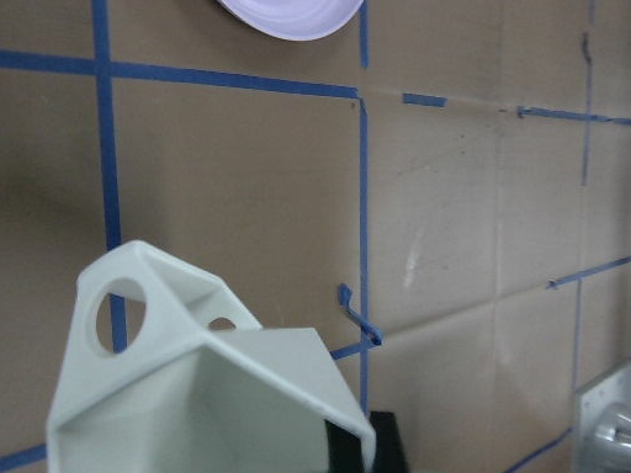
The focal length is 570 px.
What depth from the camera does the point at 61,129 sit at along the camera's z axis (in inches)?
13.62

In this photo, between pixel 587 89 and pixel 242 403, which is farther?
pixel 587 89

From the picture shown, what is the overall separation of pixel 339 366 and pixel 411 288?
0.394 ft

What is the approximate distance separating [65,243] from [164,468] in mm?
203

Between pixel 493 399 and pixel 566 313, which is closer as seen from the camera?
pixel 493 399

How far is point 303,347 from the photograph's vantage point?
0.613 feet

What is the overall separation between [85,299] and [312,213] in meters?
0.303

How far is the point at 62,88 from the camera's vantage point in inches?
13.54

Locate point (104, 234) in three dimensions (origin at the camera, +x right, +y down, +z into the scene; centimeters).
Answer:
(-13.7, -0.1, 37.1)

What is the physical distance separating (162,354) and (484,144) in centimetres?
56.8

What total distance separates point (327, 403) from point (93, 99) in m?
0.282

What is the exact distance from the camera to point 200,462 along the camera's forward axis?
0.206 m

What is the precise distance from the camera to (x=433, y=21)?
574mm

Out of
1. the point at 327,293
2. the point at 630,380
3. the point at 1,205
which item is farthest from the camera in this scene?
the point at 630,380

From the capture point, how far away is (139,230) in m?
0.387

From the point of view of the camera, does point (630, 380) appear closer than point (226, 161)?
No

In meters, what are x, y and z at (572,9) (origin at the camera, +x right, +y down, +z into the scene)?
(0.354, -0.314, 0.778)

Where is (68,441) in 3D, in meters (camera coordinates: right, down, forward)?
(-0.074, 0.062, 0.173)

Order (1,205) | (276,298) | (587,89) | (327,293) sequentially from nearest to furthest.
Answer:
(1,205) < (276,298) < (327,293) < (587,89)

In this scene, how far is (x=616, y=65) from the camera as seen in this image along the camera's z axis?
900 millimetres

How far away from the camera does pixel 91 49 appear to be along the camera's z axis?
35.3 centimetres

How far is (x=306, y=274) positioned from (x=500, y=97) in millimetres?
354

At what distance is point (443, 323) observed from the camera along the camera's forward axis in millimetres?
642
